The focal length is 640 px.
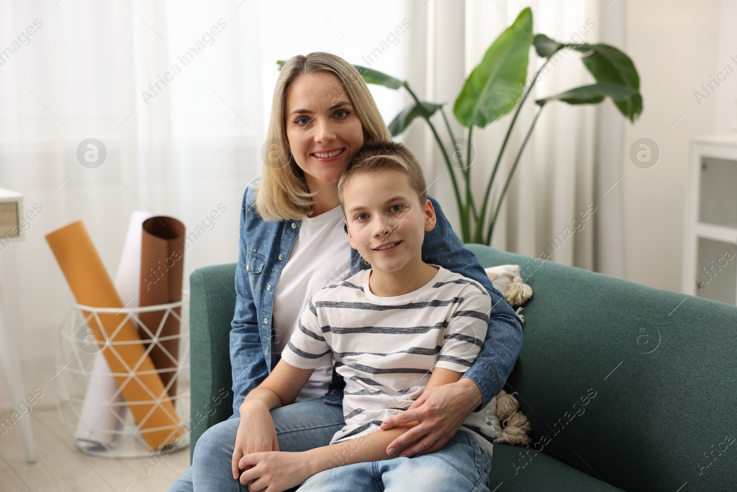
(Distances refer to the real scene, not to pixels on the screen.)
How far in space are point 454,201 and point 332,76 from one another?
1640 millimetres

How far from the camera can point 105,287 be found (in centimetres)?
204

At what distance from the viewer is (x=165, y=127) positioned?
7.87 feet

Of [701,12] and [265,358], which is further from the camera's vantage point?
[701,12]

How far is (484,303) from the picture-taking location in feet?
3.68

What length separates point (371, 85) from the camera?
273 centimetres

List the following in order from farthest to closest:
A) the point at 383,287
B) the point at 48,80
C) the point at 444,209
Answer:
the point at 444,209
the point at 48,80
the point at 383,287

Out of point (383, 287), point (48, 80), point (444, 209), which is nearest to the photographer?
point (383, 287)

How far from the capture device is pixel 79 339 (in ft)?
7.37

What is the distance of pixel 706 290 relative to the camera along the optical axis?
10.1ft

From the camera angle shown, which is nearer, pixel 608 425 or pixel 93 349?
pixel 608 425

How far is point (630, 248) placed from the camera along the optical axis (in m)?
3.35

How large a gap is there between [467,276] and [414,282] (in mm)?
132

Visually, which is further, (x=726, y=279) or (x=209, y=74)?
(x=726, y=279)

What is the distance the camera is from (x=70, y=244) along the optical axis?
2.00 m

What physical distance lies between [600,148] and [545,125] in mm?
307

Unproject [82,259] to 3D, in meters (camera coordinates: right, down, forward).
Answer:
(-0.90, 0.04, 2.01)

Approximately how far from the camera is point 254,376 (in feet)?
4.36

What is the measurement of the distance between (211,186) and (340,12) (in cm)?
86

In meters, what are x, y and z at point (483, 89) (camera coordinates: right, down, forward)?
(0.41, -0.55, 2.28)

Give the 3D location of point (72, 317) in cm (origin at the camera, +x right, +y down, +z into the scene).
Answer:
(-95, 23, 206)

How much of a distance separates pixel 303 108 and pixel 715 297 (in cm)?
263

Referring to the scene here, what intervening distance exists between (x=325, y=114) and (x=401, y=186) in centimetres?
24
